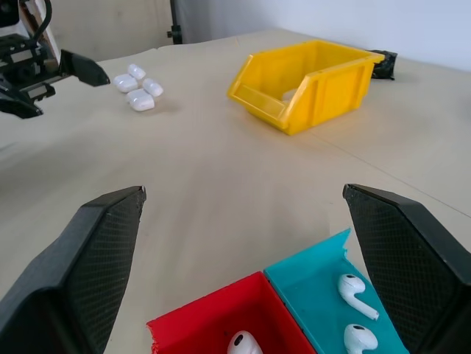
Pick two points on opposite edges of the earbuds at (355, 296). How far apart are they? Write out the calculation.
Actual span: about 2.9 cm
Opposite edges: (345, 274), (364, 315)
Apparent span = sqrt((364 - 345)^2 + (315 - 274)^2) = 45 px
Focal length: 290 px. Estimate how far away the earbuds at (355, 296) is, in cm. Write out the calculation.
Distance = focal length * actual span / apparent span = 290 * 2.9 / 45 = 18.7 cm
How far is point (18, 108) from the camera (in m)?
0.269
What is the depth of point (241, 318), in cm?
19.2
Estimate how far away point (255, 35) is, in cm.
84.4
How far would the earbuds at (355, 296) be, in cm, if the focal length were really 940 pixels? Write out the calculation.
Distance = focal length * actual span / apparent span = 940 * 2.9 / 45 = 60.6 cm
